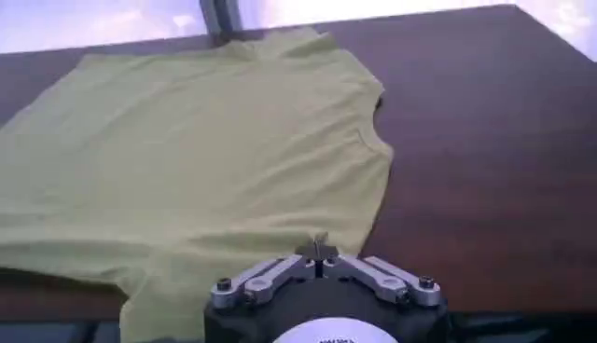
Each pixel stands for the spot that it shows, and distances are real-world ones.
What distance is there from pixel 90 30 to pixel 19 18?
0.151m

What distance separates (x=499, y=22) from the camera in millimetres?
652

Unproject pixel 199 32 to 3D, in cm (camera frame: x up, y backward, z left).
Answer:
(37.3, -78.4, 26.4)

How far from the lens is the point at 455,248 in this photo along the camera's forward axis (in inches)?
11.72

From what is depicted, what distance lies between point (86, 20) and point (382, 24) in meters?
0.728

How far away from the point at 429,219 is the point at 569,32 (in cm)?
81.3

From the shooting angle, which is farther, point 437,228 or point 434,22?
point 434,22

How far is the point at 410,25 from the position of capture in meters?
0.687

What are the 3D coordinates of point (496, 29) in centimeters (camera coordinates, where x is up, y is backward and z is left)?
(30.8, -63.1, -41.2)

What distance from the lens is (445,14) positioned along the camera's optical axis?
2.349 feet

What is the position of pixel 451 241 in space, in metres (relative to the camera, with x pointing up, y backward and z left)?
(-0.066, -0.303, -0.152)

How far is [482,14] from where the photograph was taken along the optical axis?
2.272ft

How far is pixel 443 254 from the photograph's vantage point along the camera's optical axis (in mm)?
294

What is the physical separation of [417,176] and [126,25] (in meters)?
0.798

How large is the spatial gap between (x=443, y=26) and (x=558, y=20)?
13.57 inches

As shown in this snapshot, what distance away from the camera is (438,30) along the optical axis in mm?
657

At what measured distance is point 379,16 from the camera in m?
0.762

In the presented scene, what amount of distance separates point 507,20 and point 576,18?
0.815 ft

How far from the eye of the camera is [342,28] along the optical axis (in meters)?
0.709
